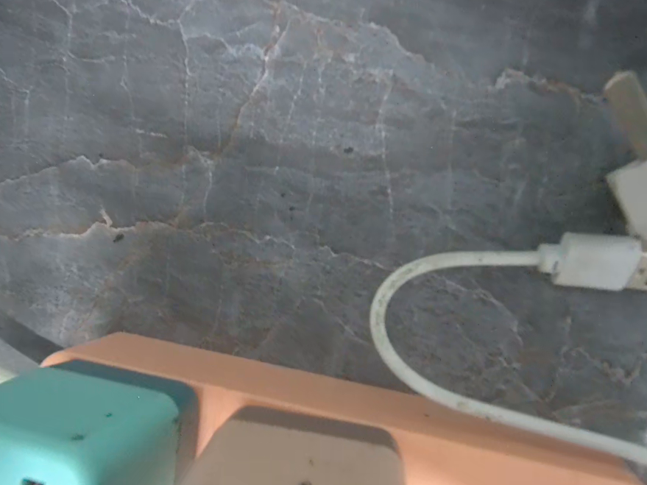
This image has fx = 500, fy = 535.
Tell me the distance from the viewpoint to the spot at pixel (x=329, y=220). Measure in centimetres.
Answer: Around 15.1 cm
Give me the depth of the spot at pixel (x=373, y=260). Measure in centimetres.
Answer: Around 14.8 cm
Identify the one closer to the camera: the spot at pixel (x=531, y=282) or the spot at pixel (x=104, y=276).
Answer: The spot at pixel (x=531, y=282)
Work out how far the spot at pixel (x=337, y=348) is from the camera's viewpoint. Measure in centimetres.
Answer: Around 15.0 cm
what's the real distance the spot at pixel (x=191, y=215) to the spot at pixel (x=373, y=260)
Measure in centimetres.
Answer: Around 6.0 cm
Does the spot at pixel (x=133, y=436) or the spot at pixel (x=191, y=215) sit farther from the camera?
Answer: The spot at pixel (x=191, y=215)
